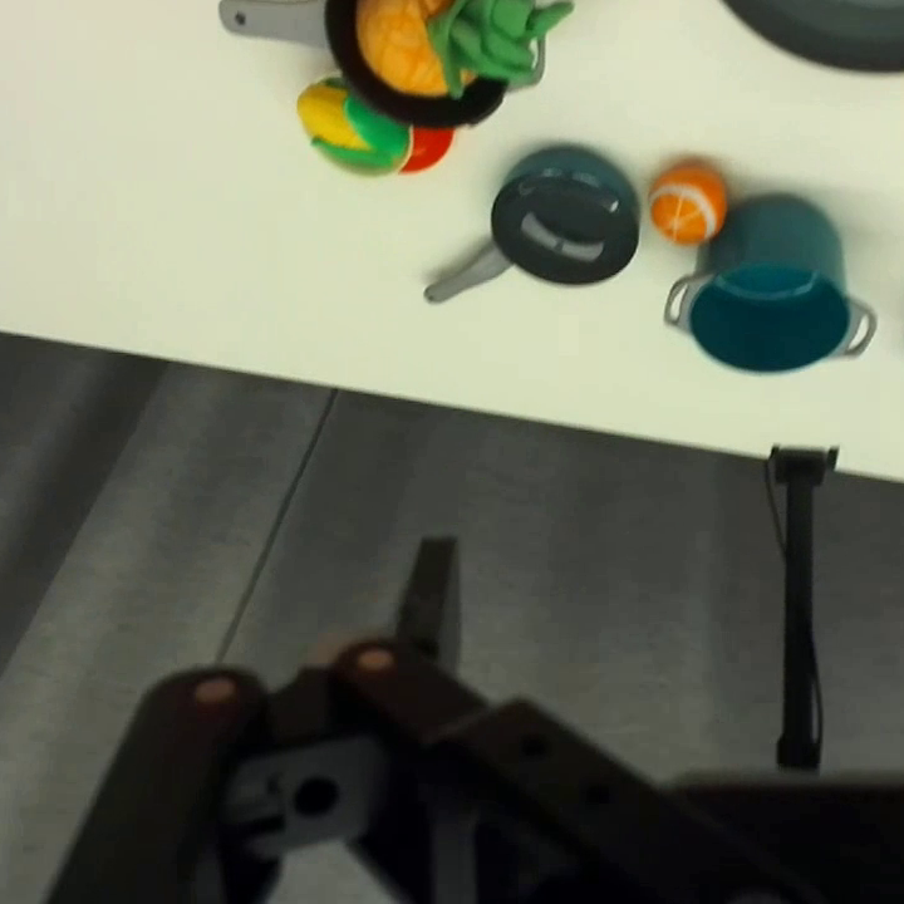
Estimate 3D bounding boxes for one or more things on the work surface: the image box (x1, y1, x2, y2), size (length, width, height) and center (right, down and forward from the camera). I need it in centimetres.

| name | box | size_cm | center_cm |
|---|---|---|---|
| toy orange half | [648, 164, 728, 245] | [5.0, 4.3, 3.8] | [17.3, -18.5, 66.2] |

